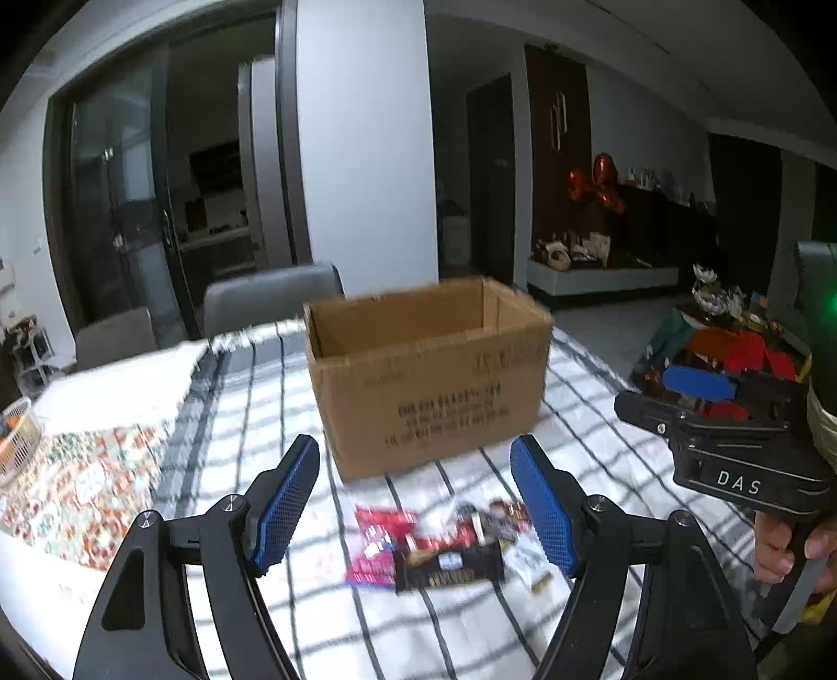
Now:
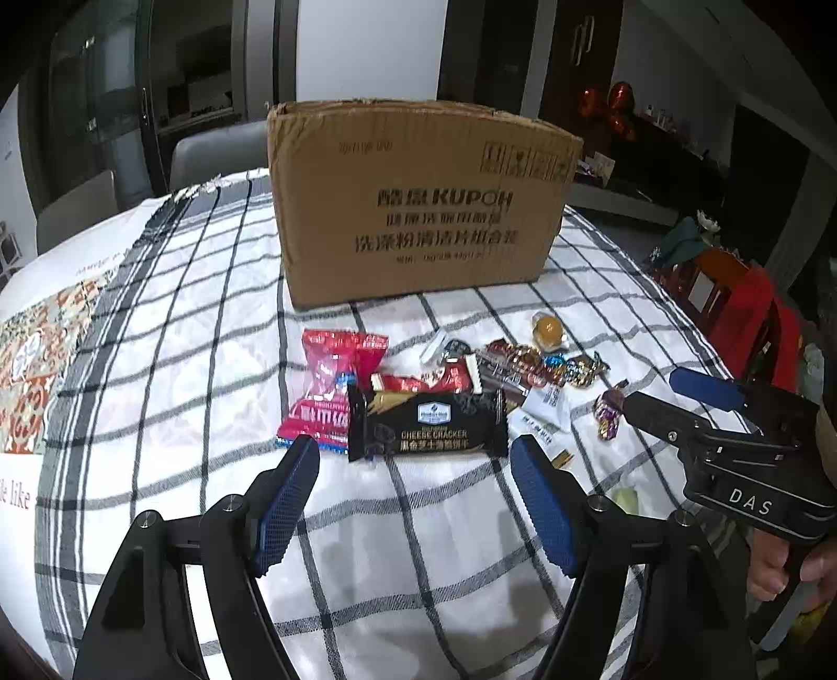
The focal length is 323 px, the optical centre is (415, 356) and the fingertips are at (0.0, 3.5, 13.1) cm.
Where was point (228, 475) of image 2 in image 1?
[310, 604]
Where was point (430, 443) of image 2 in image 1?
[449, 579]
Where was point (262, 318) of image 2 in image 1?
[319, 491]
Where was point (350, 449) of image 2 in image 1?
[396, 587]
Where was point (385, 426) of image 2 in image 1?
[418, 571]
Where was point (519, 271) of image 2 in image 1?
[515, 430]
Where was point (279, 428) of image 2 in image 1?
[345, 574]
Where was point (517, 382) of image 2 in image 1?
[511, 530]
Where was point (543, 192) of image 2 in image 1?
[525, 374]
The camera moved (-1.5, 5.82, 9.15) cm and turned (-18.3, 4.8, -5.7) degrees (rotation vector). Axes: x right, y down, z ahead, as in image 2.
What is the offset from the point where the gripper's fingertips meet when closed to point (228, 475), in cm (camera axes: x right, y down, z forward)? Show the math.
Match in image 1: (310, 604)
Lens distortion: too large to triangulate
Depth by eye: about 15.6 cm
Right of the camera: about -10.8 cm
Down from the camera: about 7.0 cm
Offset = (right, down, depth) - fingertips = (-10.8, 7.0, 15.6) - (0.0, 3.5, 13.1) = (-10.8, 3.5, 2.5) cm
Between the fingers? no
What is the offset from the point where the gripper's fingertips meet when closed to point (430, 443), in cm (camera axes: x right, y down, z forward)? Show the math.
Match in image 1: (449, 579)
Lens distortion: too large to triangulate
Depth by eye: about 17.0 cm
Right of the camera: about 0.9 cm
Down from the camera: about 4.7 cm
Offset = (right, down, depth) - fingertips = (0.9, 4.7, 17.0) - (0.0, 3.5, 13.1) = (0.9, 1.2, 3.9) cm
Between the fingers? no
